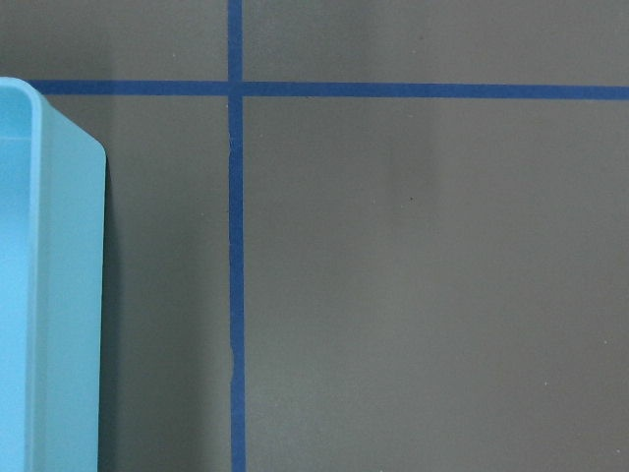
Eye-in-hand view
Query: Checking: how far is the spot at pixel 500,290 from my camera right now? Use a full sentence.
Result: The camera depth at the spot at pixel 500,290 is 335 millimetres.
Query: Checking: how far is the spot at pixel 192,440 from my camera right now? Use a full sentence.
Result: The camera depth at the spot at pixel 192,440 is 323 millimetres.
Query: Checking: how far is the spot at pixel 406,223 from my camera right now? Use a full sentence.
Result: The camera depth at the spot at pixel 406,223 is 330 millimetres.
Query: Checking: how far is the spot at pixel 180,210 from my camera right now? Use a full sentence.
Result: The camera depth at the spot at pixel 180,210 is 320 millimetres.
Query: Checking: how far is the spot at pixel 451,410 from my camera right now? Use a full sentence.
Result: The camera depth at the spot at pixel 451,410 is 334 millimetres.
Query: Checking: how far is the spot at pixel 54,316 from my camera right now? Use a full sentence.
Result: The camera depth at the spot at pixel 54,316 is 234 millimetres.
Query: How far is the spot at pixel 478,421 from me, looking through this camera? Use a full sentence.
Result: The spot at pixel 478,421 is at a depth of 336 millimetres.
